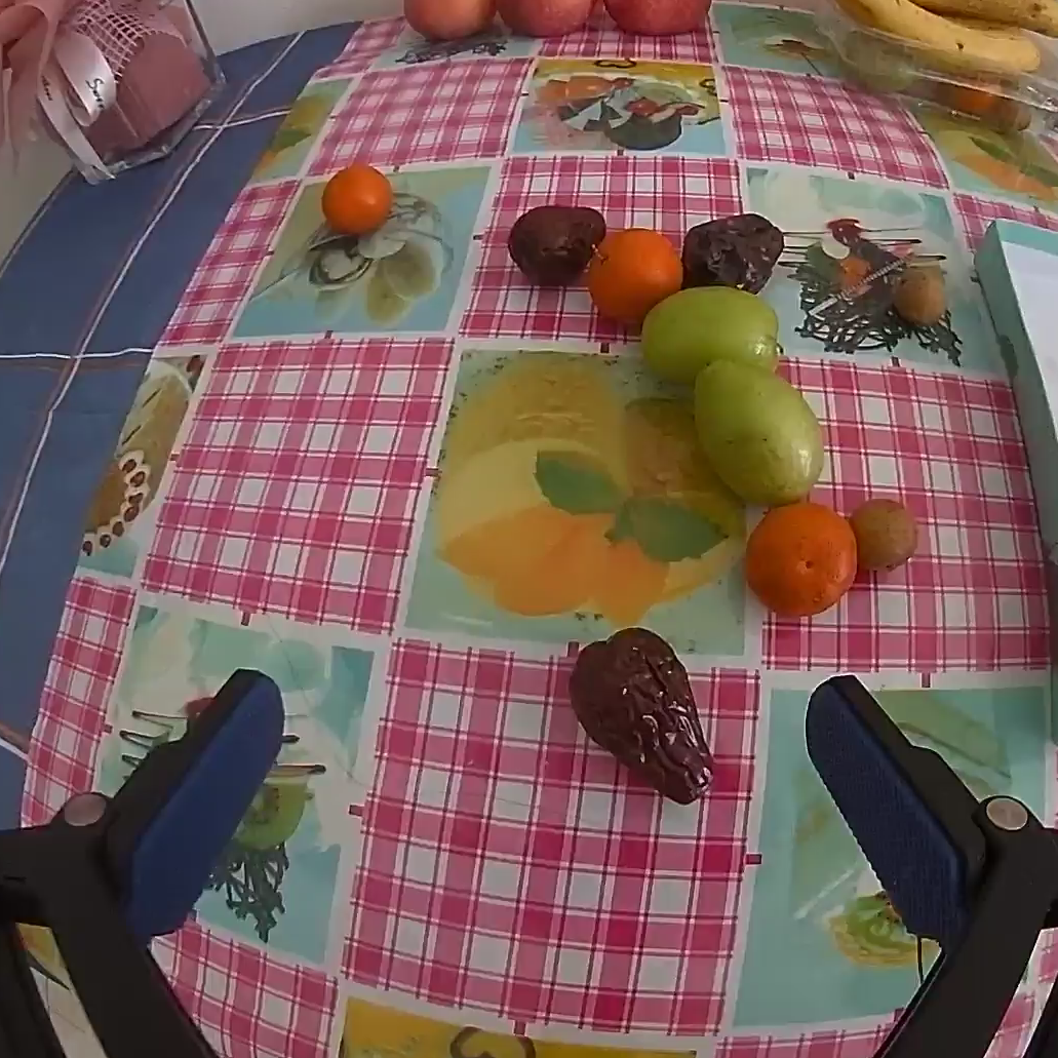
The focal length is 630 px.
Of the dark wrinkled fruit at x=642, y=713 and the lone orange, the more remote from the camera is the lone orange.
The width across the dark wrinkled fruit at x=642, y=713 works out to 3.1 centimetres.
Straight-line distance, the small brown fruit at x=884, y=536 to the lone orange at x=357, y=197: 27.2 centimetres.
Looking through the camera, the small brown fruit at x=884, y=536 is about 18.2 centimetres away.
